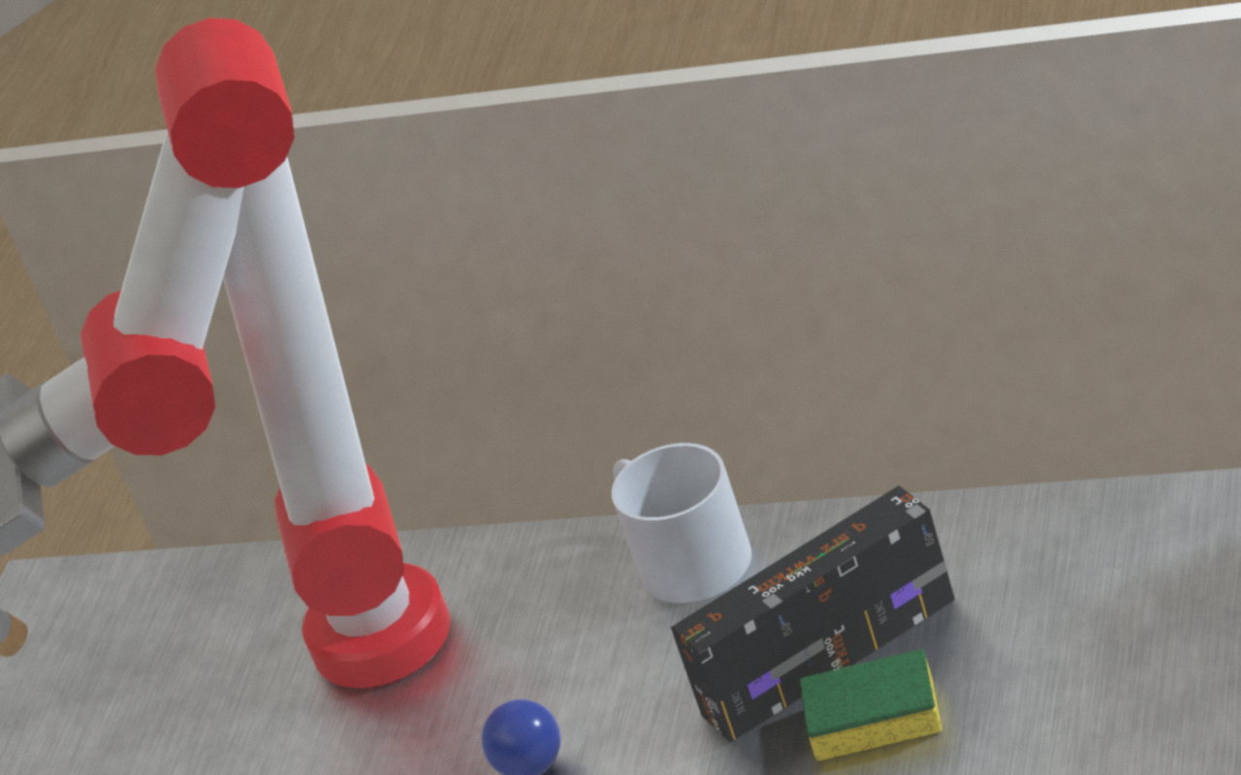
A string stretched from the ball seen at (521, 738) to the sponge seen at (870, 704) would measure 25 cm.
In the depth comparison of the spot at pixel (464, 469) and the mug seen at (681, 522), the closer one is the mug seen at (681, 522).
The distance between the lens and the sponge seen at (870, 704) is 235 cm.
